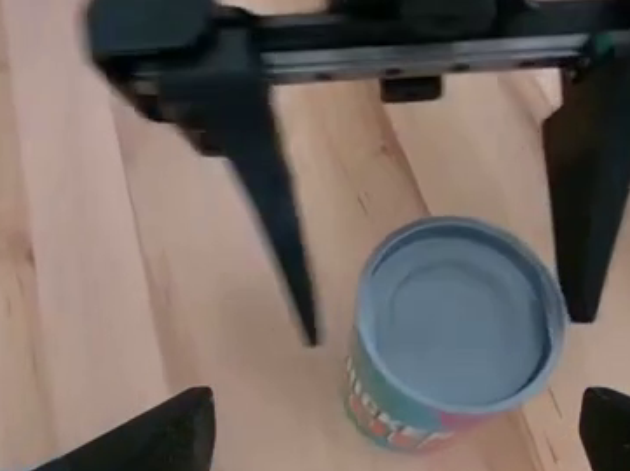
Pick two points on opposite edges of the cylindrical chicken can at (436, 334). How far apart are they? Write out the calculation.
Actual size ≈ 5.7 cm
Edges: (352, 324), (560, 349)
Size in pixels = √((560 - 352)² + (349 - 324)²) = 209 px
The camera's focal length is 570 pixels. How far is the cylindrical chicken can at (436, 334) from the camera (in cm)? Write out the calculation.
Depth = focal length × actual size / size in pixels = 570 × 5.7 / 209 = 15.5 cm
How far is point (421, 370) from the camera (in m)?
0.155
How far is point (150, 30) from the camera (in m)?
0.133
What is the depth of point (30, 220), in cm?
25.8
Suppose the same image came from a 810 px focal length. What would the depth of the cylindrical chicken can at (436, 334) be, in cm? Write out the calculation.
Depth = focal length × actual size / size in pixels = 810 × 5.7 / 209 = 22.1 cm
